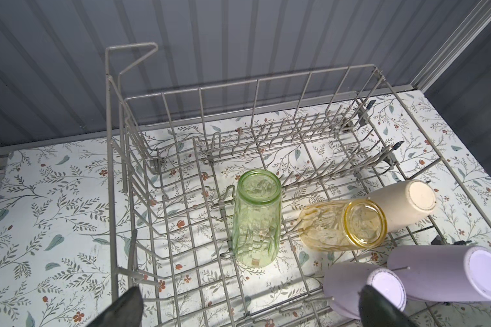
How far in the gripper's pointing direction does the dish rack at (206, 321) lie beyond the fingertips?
16.0 cm
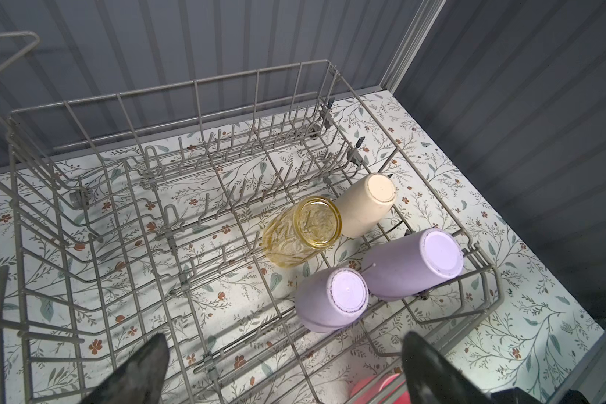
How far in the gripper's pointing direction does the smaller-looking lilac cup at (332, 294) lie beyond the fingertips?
14.6 cm
